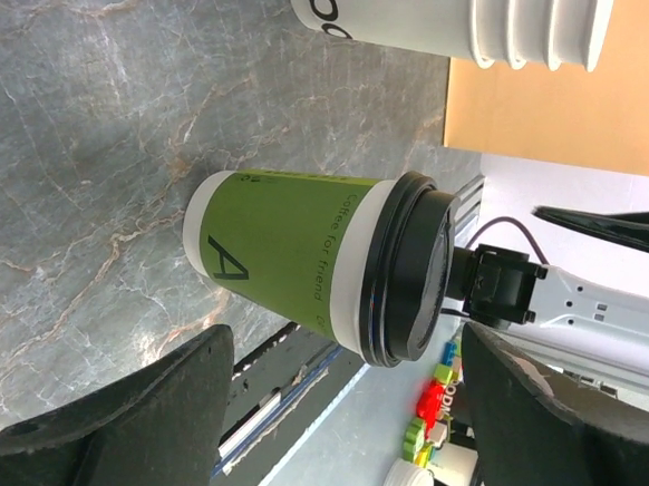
In the direction the fingers point, how far is the black lid ahead of the jaws? Reply in plain English.
Answer: Close to 0.049 m.
What lateral offset do the fingertips have to make up to be aligned with the black lid? Reply in plain English.
Answer: Around 0.027 m right.
